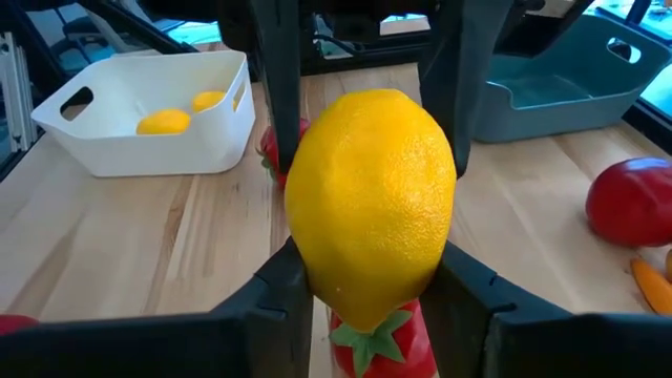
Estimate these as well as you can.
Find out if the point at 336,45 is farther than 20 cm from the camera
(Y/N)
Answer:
Y
